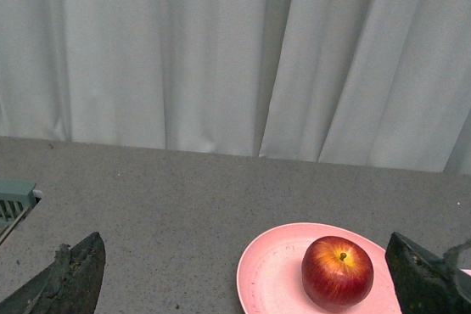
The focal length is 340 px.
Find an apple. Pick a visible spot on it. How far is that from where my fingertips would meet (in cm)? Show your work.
Where the fingertips would meet: pixel (245, 243), depth ≈ 10.2 cm
Apple: pixel (338, 271), depth ≈ 37.2 cm
Ahead = object depth - fingertip depth = 37.2 - 10.2 = 27.0 cm
Right of the fingertips ≈ 13.0 cm
Down from the fingertips ≈ 8.1 cm
Total distance = √(ahead² + right² + down²) = √(27.0² + 13.0² + 8.1²) = 31.0 cm
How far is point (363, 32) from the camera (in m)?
0.559
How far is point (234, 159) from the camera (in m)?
0.724
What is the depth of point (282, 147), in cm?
70.8
